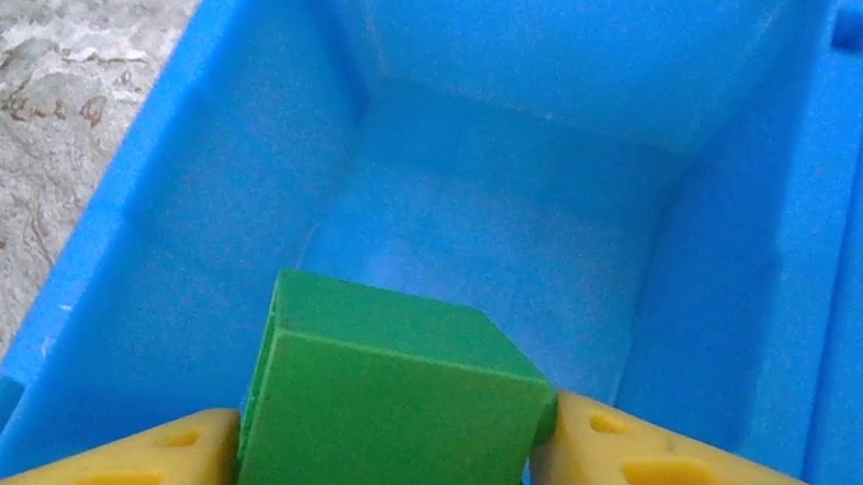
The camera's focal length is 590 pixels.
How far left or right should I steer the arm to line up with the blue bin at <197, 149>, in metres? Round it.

Probably 0.05 metres to the left.

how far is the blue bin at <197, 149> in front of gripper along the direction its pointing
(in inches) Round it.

Looks like 3 inches.

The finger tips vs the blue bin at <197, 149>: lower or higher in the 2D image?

In the 2D image, the finger tips appear lower than the blue bin at <197, 149>.

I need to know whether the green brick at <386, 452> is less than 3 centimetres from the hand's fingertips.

Yes.

